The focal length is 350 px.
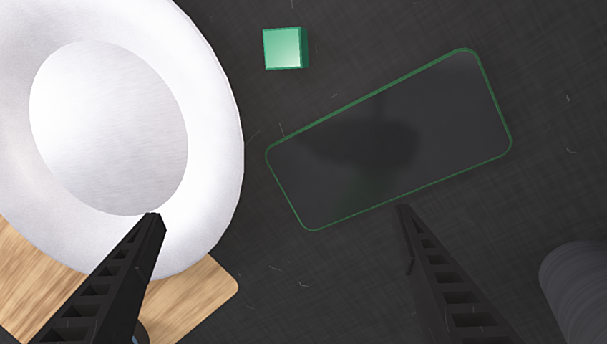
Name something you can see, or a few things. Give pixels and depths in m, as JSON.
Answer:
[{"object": "phone", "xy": [391, 142], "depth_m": 0.242}, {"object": "plate", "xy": [114, 130], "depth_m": 0.287}, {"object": "cube", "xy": [285, 48], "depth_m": 0.221}]

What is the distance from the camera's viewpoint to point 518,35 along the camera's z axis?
0.707ft

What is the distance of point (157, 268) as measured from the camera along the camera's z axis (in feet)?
0.98

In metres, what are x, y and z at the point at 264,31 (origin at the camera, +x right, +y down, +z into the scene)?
(-0.025, -0.088, 0.221)

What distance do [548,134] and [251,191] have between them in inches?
8.40

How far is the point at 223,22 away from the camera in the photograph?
9.78 inches

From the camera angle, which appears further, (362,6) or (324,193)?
(324,193)

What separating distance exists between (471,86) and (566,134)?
71 millimetres

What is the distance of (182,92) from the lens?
26.3 cm

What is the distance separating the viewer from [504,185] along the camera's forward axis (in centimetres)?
24.4

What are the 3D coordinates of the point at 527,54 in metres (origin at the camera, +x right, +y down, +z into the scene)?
(0.139, -0.073, 0.218)

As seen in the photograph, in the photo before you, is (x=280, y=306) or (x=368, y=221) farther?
(x=280, y=306)

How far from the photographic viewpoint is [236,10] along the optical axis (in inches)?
9.61

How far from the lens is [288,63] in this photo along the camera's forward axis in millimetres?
224

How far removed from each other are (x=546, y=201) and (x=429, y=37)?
0.14 m

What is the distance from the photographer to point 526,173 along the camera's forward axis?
23.9 cm

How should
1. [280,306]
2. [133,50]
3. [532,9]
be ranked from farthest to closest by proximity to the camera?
[280,306] → [133,50] → [532,9]

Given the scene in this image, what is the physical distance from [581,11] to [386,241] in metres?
0.19
